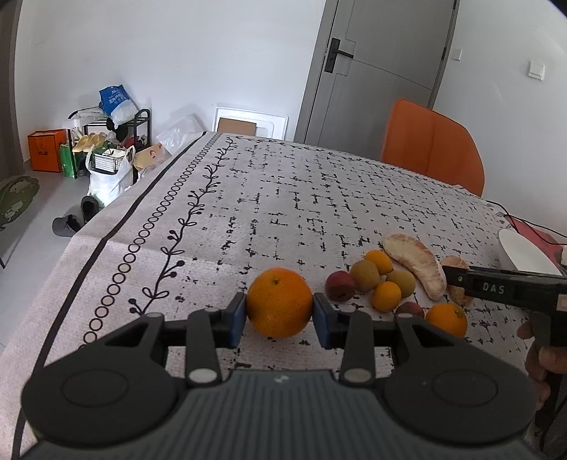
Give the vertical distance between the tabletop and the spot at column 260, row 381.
About 91 mm.
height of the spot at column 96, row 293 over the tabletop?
About 0 mm.
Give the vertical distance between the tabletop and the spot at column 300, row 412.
About 97 mm.
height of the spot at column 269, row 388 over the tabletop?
About 92 mm.
